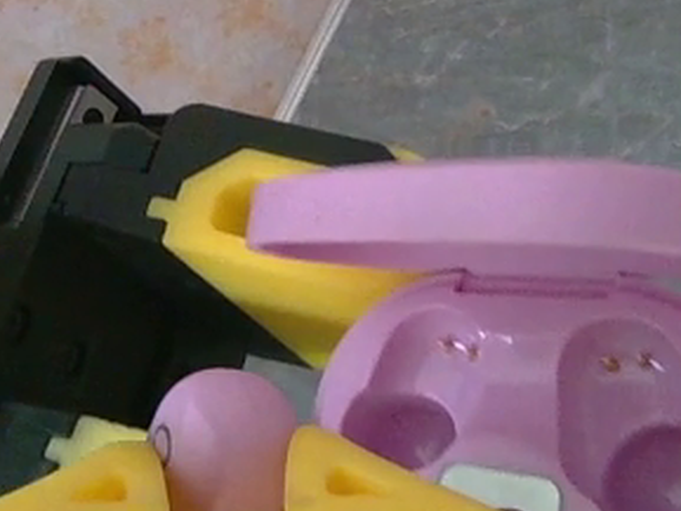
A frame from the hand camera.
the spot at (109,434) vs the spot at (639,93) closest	The spot at (109,434)
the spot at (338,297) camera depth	5.7 inches
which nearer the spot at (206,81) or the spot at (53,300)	The spot at (53,300)
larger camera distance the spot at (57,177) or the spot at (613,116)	The spot at (613,116)
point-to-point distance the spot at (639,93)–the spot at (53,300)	17.1 inches
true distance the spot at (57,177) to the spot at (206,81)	24.6 inches
